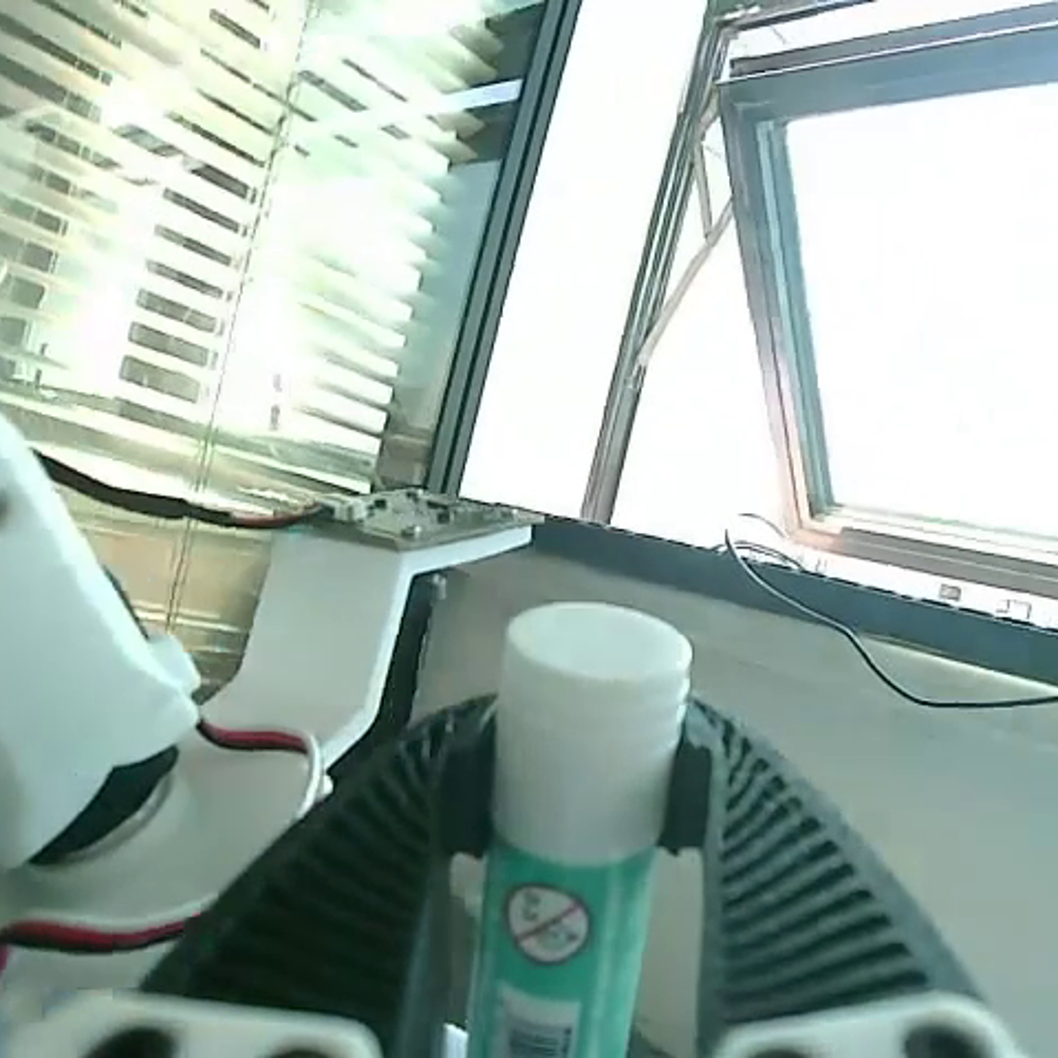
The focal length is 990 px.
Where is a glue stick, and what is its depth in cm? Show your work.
Pixel: (594, 684)
Endpoints: (494, 824), (653, 848)
Size in pixels = sqrt((653 - 494)^2 + (848 - 824)^2) = 161 px
Actual size: about 1.9 cm
Distance from the camera = focal length * actual size / size in pixels = 990 * 1.9 / 161 = 11.7 cm
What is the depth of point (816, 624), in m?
0.499
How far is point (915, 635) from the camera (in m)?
0.474
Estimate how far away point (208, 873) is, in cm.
14.3
